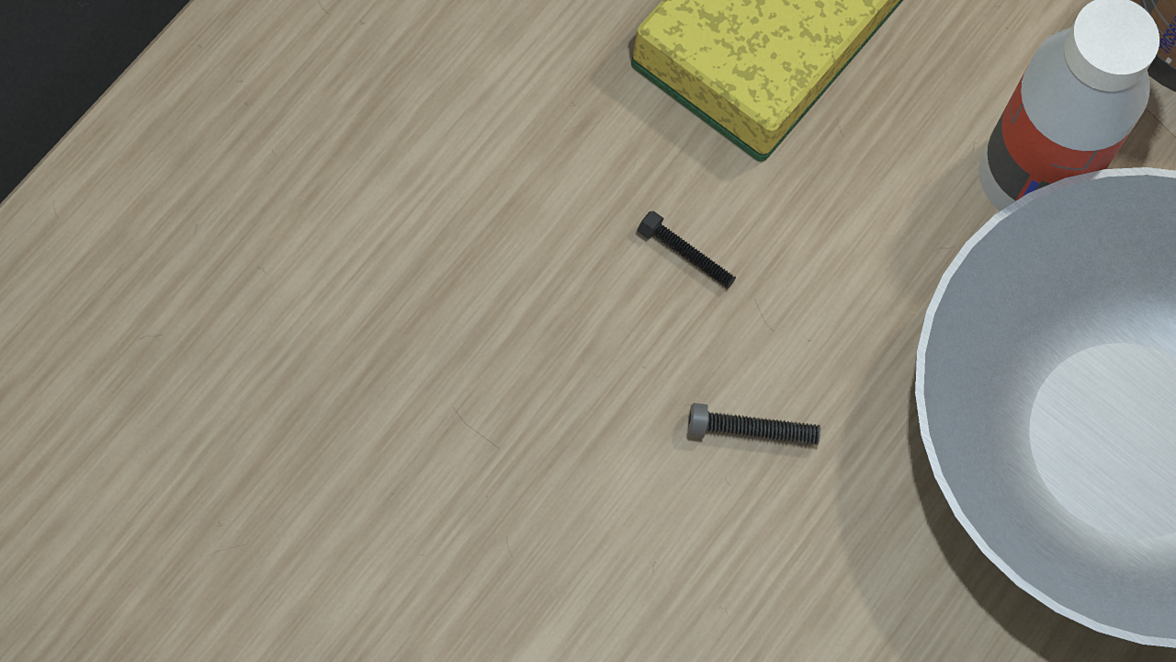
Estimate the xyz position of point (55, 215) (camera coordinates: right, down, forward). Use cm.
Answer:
(-19.9, -4.3, 92.0)

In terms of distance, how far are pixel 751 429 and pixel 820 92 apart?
14.3 cm

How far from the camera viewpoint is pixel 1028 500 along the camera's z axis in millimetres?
904

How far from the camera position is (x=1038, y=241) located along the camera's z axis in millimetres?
913

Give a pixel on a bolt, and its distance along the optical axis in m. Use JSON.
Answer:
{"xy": [749, 426], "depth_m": 0.902}

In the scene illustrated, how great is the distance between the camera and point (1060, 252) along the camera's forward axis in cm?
91.9

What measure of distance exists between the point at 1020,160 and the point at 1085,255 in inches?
1.79

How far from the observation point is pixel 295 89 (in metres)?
0.946

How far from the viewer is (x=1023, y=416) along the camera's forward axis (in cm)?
91.6

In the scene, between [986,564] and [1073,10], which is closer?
[986,564]

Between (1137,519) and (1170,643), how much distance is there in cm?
7.3

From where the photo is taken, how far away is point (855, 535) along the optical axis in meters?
0.900

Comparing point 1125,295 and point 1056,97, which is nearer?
point 1056,97

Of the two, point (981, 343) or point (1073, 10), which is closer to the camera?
point (981, 343)

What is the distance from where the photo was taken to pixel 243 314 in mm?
912

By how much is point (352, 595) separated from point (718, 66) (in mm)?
240

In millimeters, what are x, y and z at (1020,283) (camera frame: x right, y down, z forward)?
(161, -18, 917)

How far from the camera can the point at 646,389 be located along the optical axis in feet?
2.997
